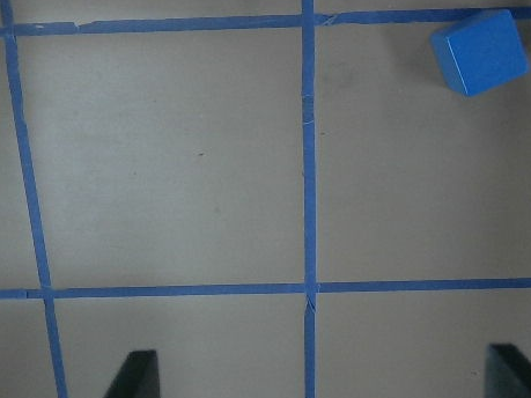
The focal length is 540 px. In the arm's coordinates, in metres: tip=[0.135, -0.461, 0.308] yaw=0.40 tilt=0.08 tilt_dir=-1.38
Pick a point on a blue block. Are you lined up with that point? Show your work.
Blue block: at (480, 54)
Going straight down, the gripper lands at: (298, 164)
Offset right in the picture ≈ 0.133 m
Offset up in the picture ≈ 0.088 m
Picture right, in the arm's axes = (cos(yaw), sin(yaw)) = (cos(0.40), sin(0.40)) = (0.921, 0.389)
Picture up, in the arm's axes = (-sin(yaw), cos(yaw)) = (-0.389, 0.921)
Move = offset right * picture right + offset up * picture up = 0.133 * (0.921, 0.389) + 0.088 * (-0.389, 0.921) = (0.088, 0.133) m
Target = tip + move = (0.135, -0.461) + (0.088, 0.133) = (0.223, -0.328) m
Length of the move = sqrt(0.088^2 + 0.133^2) = 0.159 m
Lined up (within 0.02 m)? 0.159 >= 0.02, so no
